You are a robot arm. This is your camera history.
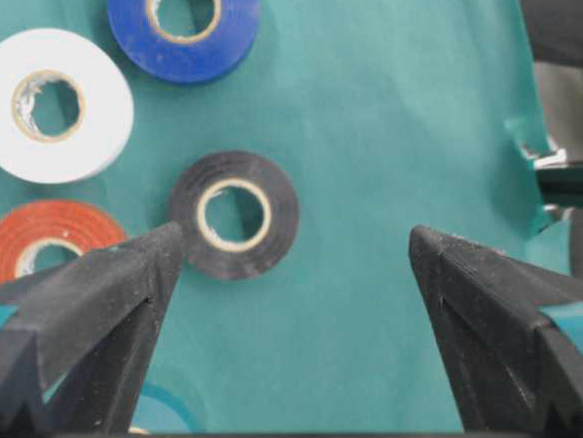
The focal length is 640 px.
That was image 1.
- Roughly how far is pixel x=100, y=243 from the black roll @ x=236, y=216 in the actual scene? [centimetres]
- 7.3cm
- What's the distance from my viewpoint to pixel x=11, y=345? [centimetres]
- 9.0cm
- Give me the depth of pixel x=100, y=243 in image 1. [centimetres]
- 32.7cm
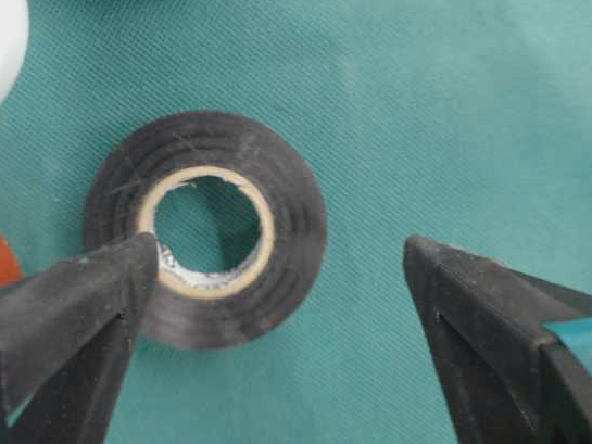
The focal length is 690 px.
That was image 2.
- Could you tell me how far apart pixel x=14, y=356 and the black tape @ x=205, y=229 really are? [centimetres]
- 12.6cm
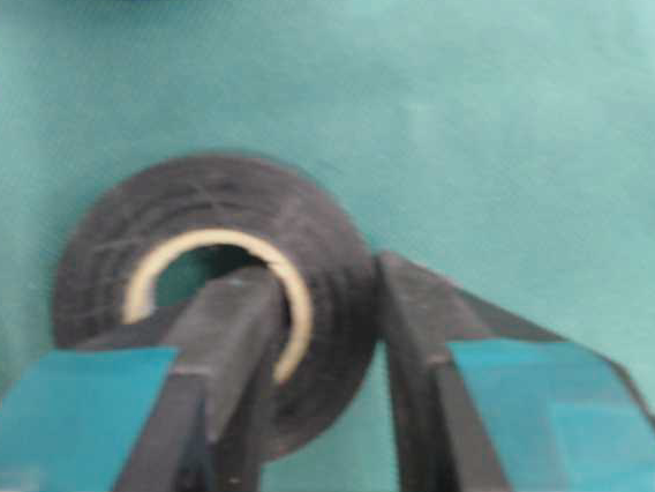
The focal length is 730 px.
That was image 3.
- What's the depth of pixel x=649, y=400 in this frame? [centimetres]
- 18.3cm
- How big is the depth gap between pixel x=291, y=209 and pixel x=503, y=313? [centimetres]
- 2.1cm
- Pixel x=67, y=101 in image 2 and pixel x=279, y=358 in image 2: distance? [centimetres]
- 10.4cm
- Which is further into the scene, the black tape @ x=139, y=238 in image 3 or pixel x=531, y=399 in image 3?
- the black tape @ x=139, y=238 in image 3
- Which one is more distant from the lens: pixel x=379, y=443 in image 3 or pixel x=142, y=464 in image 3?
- pixel x=379, y=443 in image 3
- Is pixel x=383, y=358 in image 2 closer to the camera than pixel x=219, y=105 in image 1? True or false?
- true
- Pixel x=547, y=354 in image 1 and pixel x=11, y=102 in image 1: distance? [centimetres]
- 30.0cm
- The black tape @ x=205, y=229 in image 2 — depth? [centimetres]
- 21.5cm
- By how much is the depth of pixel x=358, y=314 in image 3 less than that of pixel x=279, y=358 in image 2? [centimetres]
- 7.4cm
